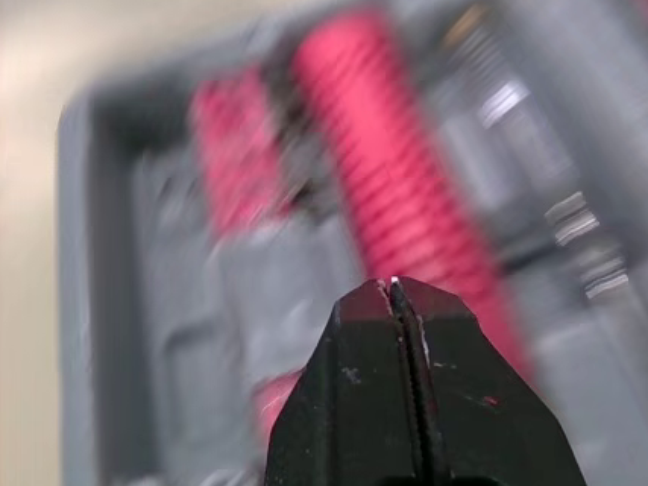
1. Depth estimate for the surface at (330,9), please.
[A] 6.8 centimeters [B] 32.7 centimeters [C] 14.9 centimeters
C
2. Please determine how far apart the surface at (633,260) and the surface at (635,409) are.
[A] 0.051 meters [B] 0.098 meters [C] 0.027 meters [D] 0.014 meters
C
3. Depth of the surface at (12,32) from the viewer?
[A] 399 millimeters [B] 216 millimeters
B
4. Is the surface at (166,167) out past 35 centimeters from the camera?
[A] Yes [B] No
B
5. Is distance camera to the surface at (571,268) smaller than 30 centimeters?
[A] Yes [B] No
A
